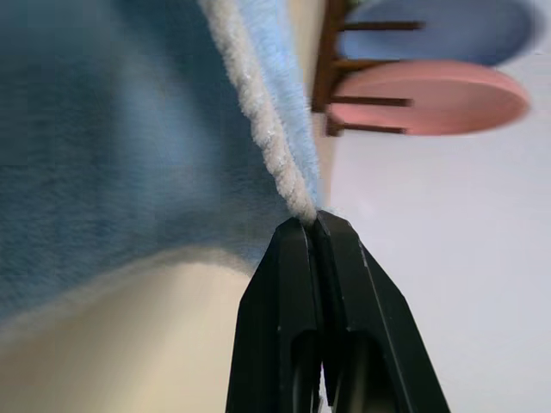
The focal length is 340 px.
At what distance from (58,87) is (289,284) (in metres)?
0.07

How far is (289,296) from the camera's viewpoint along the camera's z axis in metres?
0.06

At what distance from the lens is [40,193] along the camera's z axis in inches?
3.08

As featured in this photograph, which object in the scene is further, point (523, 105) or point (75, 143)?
point (523, 105)

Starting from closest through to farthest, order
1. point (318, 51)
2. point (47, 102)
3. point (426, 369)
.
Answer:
point (426, 369), point (47, 102), point (318, 51)

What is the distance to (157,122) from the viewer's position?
10.2 cm

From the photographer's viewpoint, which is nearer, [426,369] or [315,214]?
[426,369]

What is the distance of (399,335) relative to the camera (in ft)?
0.19

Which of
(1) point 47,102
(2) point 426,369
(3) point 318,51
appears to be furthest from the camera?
(3) point 318,51

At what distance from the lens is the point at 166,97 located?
10.3 cm

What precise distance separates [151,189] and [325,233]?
2.19 inches

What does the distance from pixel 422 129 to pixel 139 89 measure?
0.44m

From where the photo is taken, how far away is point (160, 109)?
0.10 m

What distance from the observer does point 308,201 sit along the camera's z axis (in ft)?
0.27

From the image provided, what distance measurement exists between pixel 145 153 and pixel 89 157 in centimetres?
1.6

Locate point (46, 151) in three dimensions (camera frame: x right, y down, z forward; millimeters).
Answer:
(-54, -13, 80)

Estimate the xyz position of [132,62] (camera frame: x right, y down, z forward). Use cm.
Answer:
(-4.0, -4.1, 9.6)

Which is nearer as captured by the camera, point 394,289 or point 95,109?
point 394,289

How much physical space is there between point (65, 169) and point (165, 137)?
30mm

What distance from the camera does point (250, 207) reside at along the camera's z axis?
0.11m

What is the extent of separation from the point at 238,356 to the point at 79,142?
0.07 metres

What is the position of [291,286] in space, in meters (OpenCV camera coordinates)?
(0.004, 0.015, 0.064)

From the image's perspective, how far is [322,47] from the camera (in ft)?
1.09
